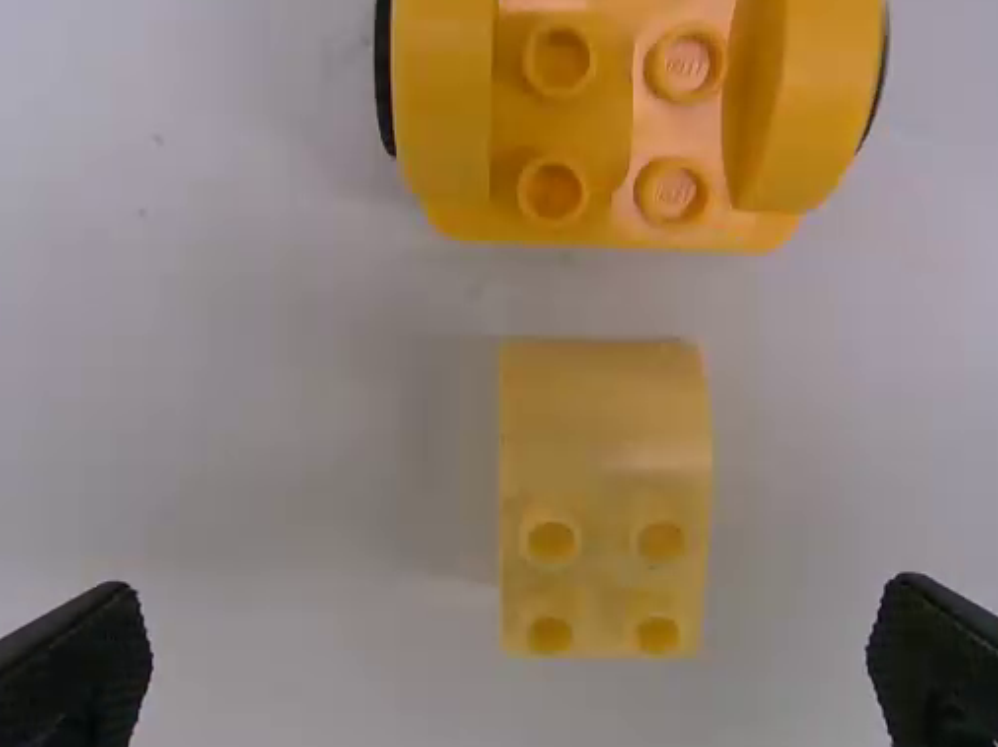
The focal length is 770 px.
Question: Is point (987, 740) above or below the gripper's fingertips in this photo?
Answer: In the photo, point (987, 740) is below the gripper's fingertips.

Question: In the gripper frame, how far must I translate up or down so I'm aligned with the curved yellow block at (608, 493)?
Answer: Nudge it 4 millimeters up.

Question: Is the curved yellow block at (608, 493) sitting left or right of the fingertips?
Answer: Right.

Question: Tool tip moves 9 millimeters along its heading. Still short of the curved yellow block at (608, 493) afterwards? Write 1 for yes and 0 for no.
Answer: 1

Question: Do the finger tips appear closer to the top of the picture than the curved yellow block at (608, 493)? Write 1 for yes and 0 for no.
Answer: 0.

